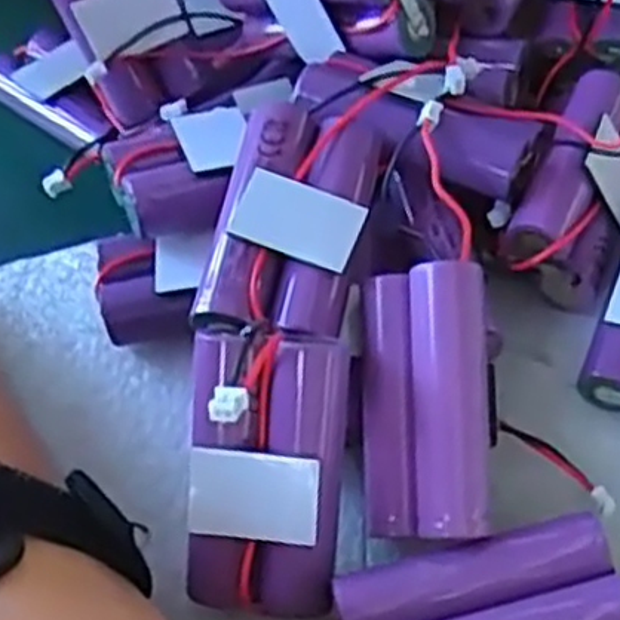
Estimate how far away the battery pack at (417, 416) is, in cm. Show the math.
Edge pixels: (429, 261), (429, 540)
True size: about 6.8 cm
Apparent size = 540 - 261 = 279 px
Focal length: about 1010 px
Distance = focal length * true size / apparent size = 1010 * 6.8 / 279 = 24.6 cm
